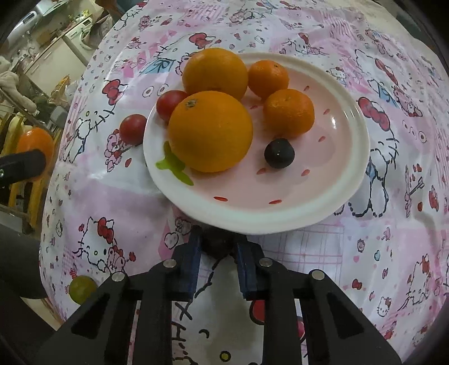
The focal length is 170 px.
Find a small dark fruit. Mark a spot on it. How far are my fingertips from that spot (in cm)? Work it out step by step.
Where the fingertips would meet: at (218, 234), depth ≈ 12.9 cm
Small dark fruit: at (279, 152), depth ≈ 11.8 cm
Forward = object depth − fingertip depth = 11.8 − 12.9 = -1.1 cm
Right of the fingertips ≈ 4.4 cm
Down from the fingertips ≈ -6.1 cm
Total distance = √(forward² + right² + down²) = √((-1.1)² + 4.4² + (-6.1)²) = 7.6 cm
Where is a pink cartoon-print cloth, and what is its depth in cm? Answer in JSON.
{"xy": [108, 221], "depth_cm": 13.8}
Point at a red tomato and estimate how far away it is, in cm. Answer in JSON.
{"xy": [167, 102], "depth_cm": 13.3}
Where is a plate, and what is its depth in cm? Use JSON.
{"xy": [251, 198], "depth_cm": 12.1}
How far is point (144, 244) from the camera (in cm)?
12.8
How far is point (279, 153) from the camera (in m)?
0.118
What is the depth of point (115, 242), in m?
0.131
